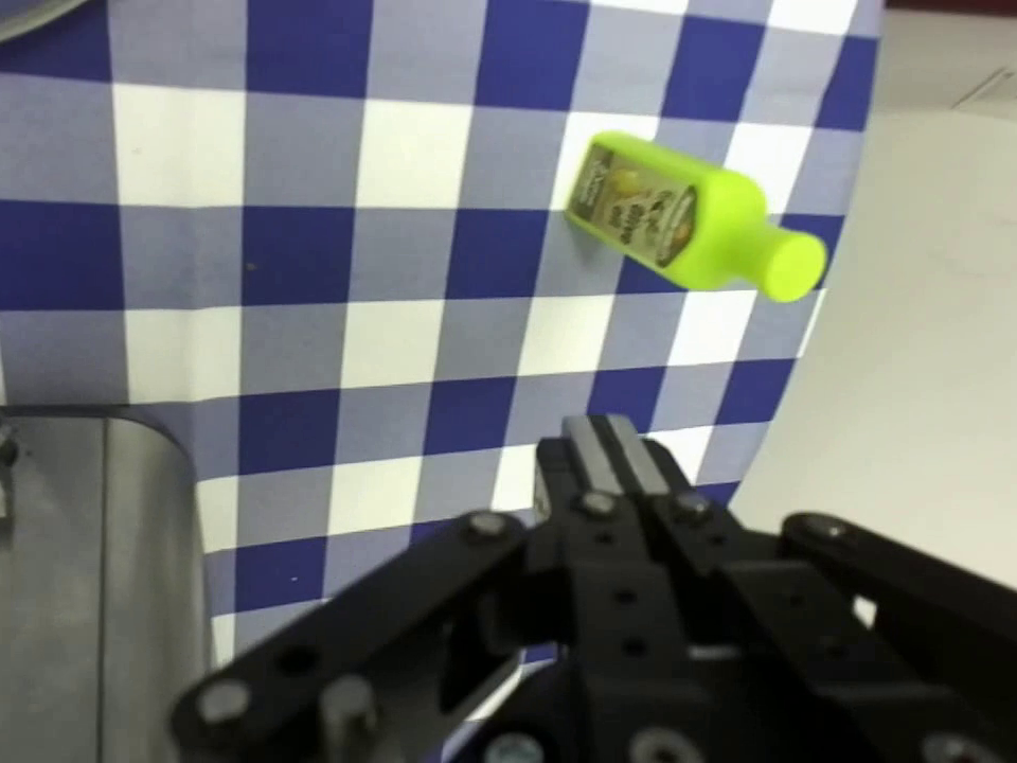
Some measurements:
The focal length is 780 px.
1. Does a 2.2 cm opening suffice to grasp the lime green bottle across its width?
no
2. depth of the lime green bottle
25.0 cm
